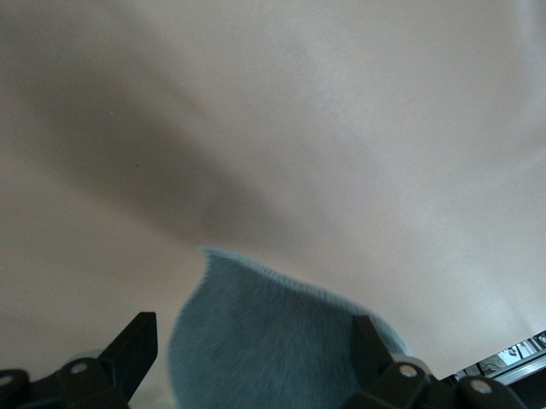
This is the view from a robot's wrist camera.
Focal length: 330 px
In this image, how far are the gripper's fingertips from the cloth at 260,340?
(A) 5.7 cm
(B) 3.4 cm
(B)
